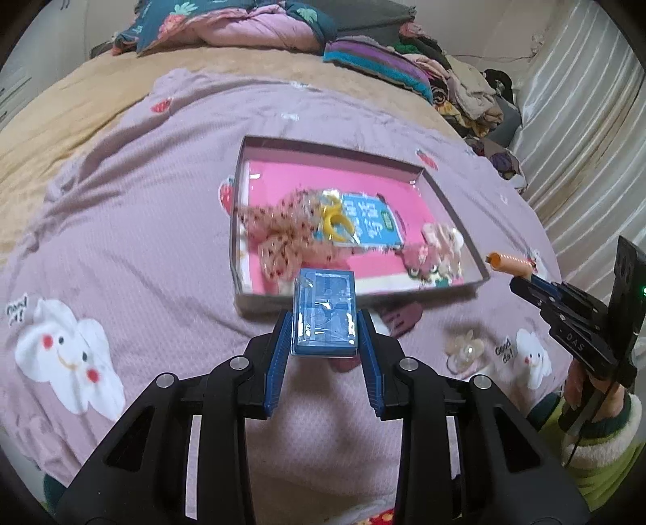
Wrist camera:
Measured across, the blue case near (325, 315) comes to 3 centimetres.
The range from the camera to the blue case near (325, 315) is 11 centimetres.
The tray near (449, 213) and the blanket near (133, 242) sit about 41 centimetres from each other.
